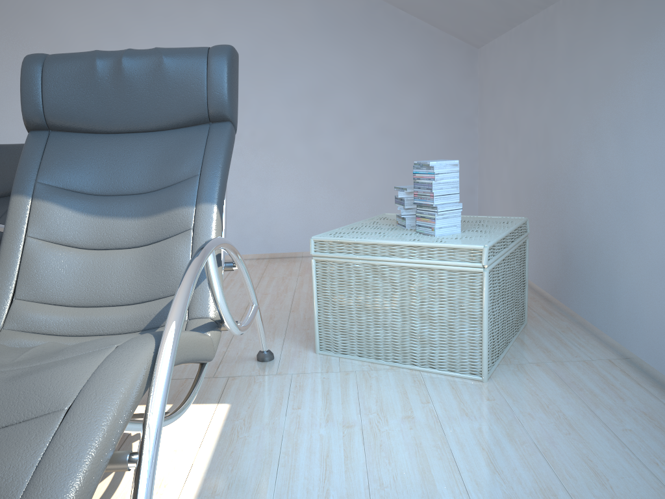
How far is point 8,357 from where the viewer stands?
3.80ft

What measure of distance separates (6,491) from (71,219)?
3.94ft

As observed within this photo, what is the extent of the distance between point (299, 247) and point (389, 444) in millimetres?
2902

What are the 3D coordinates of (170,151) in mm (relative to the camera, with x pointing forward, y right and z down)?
(1946, -548, -332)

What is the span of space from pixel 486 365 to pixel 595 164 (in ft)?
3.38

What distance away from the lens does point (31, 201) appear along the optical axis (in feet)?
6.01

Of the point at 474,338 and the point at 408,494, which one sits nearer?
the point at 408,494

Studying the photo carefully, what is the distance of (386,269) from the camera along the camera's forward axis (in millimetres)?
2241

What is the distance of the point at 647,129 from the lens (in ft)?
6.73

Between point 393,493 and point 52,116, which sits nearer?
point 393,493

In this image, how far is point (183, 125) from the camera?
200cm

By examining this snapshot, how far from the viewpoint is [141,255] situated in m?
1.77

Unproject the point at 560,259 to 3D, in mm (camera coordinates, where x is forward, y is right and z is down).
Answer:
(2886, 1144, 50)

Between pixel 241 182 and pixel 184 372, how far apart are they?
232 cm

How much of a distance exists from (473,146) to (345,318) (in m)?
2.49

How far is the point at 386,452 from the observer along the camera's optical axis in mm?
1680

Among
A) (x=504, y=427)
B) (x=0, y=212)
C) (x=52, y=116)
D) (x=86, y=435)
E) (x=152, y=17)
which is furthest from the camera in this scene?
(x=152, y=17)

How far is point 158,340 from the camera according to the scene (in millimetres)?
1100

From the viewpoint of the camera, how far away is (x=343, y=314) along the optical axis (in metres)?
2.39

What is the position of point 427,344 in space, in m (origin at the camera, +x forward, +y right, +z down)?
(2.23, 0.37, 0.37)

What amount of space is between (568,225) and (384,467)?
1.69m

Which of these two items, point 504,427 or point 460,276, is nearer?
point 504,427

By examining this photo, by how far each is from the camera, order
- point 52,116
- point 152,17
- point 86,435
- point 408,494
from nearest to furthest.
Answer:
point 86,435 < point 408,494 < point 52,116 < point 152,17
